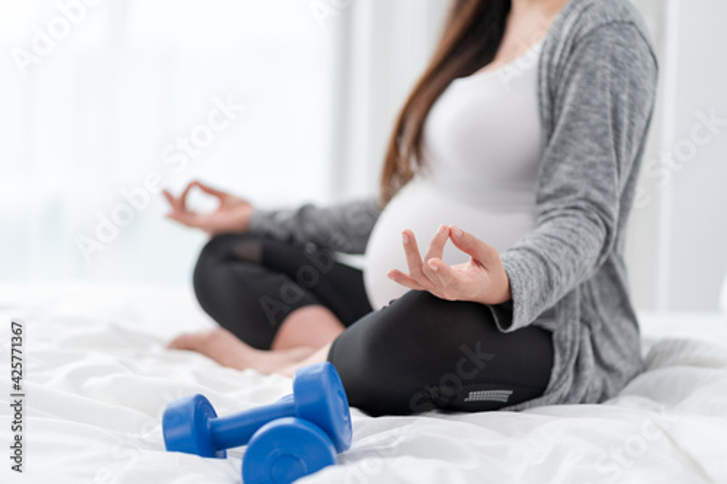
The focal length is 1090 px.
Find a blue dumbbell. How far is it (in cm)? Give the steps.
Pixel: (243, 425)
Edges: (165, 433), (348, 401)
Apparent span = √((348 − 165)² + (433 − 401)²) = 186 px
Actual span ≈ 20.2 cm
Depth = focal length × actual span / apparent span = 1090 × 20.2 / 186 = 118.4 cm
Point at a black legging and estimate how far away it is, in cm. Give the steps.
Pixel: (380, 339)
Edges: (197, 266), (543, 391)
Apparent span = √((543 − 197)² + (391 − 266)²) = 368 px
Actual span ≈ 46.8 cm
Depth = focal length × actual span / apparent span = 1090 × 46.8 / 368 = 138.6 cm
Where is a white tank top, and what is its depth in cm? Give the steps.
Pixel: (466, 172)
Edges: (375, 305), (541, 41)
Apparent span = √((541 − 375)² + (305 − 41)²) = 312 px
Actual span ≈ 45.5 cm
Depth = focal length × actual span / apparent span = 1090 × 45.5 / 312 = 159.0 cm
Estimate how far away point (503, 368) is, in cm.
138.4
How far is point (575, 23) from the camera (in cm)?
151.2
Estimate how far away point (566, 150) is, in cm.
146.7
